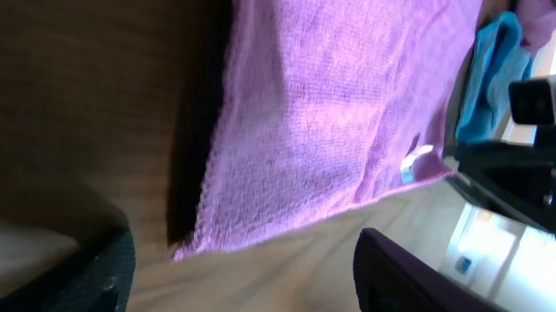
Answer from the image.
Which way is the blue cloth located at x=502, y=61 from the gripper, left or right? Right.
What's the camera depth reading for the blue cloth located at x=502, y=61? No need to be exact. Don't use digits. Thirty-eight centimetres.
